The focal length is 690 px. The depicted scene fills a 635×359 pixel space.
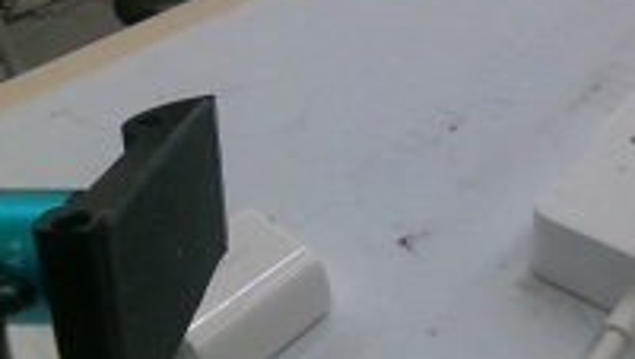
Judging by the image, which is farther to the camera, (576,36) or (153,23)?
(153,23)

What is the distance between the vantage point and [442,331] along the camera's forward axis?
0.229 m

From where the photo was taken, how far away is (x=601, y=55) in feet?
1.119

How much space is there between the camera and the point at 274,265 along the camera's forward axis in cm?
22.7

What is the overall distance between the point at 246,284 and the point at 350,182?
88 mm

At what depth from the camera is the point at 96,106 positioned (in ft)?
1.270

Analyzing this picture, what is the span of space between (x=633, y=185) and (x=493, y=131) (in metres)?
0.092

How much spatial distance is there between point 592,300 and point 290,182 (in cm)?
13.6

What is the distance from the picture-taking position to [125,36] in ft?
1.537

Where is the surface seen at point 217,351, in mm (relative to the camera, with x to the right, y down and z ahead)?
(-29, 51, 214)

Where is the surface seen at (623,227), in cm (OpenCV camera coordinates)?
(9.6, 1.5, 20.9)

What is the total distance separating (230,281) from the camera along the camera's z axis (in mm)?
225

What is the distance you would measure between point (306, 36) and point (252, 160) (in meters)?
0.120

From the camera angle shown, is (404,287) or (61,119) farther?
(61,119)

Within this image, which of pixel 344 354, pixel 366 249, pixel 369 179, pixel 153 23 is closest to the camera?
pixel 344 354

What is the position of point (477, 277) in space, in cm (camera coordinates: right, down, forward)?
(5.8, 3.5, 24.3)

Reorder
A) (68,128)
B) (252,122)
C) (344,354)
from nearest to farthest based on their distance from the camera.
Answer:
(344,354), (252,122), (68,128)

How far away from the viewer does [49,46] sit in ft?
6.667

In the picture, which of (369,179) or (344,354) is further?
(369,179)

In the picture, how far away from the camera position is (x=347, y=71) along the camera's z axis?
1.218 feet

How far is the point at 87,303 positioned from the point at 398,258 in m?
0.200

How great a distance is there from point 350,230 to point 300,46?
0.163 m

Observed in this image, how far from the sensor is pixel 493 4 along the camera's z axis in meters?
0.405
